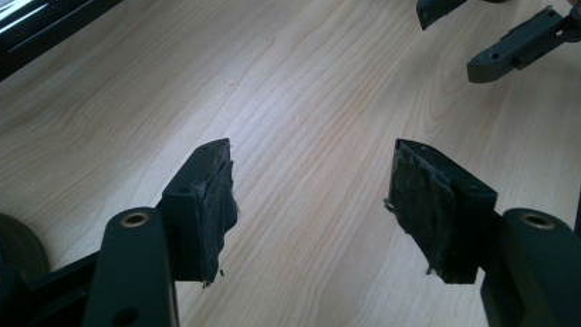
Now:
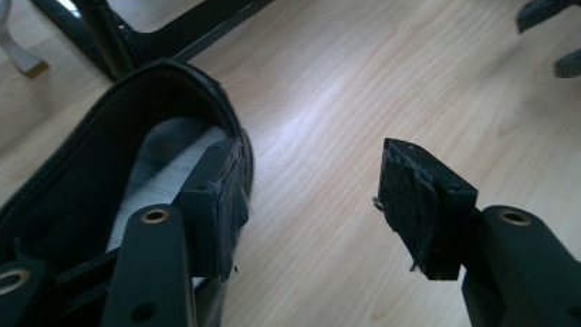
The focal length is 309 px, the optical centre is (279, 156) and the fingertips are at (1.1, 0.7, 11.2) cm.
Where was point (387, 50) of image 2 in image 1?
[263, 67]
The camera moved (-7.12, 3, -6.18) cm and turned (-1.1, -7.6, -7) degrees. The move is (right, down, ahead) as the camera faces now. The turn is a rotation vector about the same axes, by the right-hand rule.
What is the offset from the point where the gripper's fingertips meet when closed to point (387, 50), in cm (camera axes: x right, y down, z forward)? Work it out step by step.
Same point in image 1: (263, 67)
Lens distortion: small
Without the rotation = (263, 67) rotated by (1.1, 7.6, 7) degrees = (315, 61)
Disparity in x = 315 − 387 = -72 px
Pixels from centre = 315 − 279 = 36 px
Depth = (focal length × move right − pixels from centre × move ahead) / disparity = (309 × (-7.12) − 36 × (-6.18)) / (-72) = (-2200.08 − (-222.48)) / (-72) = -1977.6 / (-72) = 27.5 cm
Right of the camera ≈ 9.6 cm
Down from the camera ≈ -9.6 cm
Offset = (right, down, depth) − fingertips = (9.6, -9.6, 27.5) − (1.1, 0.7, 11.2) = (8.5, -10.3, 16.3) cm
Is that point where the fingertips would close? no
